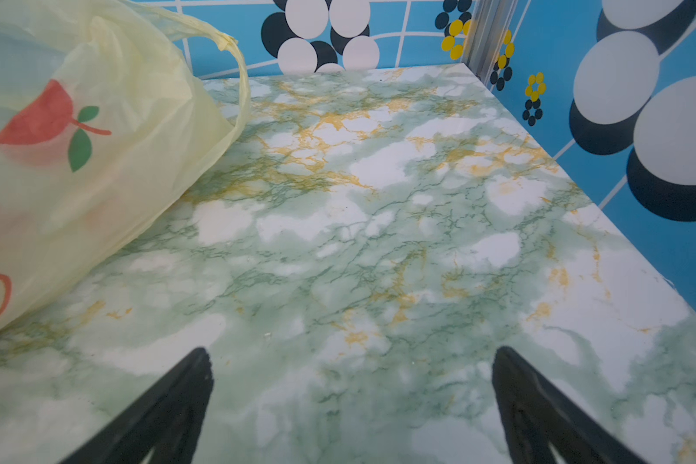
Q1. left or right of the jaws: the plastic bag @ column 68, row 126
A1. left

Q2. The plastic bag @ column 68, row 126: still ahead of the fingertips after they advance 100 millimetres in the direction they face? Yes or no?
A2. no

